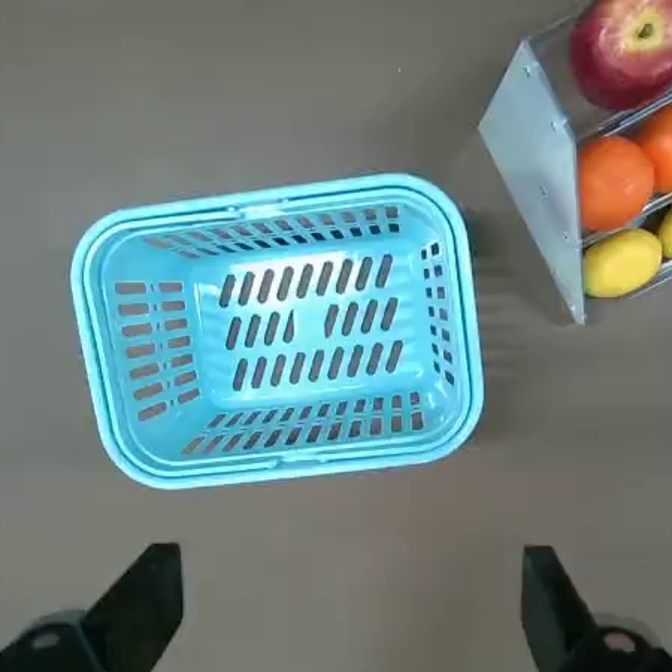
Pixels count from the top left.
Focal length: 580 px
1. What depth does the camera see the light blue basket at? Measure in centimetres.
45.8 cm
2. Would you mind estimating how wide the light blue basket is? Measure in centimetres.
32.1 cm
